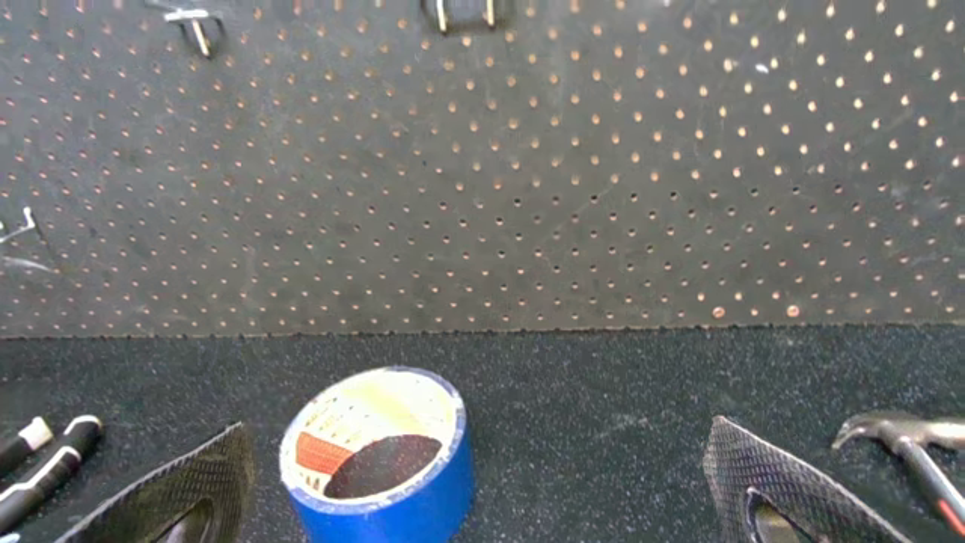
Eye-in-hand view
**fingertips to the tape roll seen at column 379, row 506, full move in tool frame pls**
Left 0.043 metres, then down 0.108 metres, then forward 0.061 metres

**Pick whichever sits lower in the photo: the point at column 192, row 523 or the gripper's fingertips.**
The point at column 192, row 523

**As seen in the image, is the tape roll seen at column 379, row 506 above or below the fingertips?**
Below

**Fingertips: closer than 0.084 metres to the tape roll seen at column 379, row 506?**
No

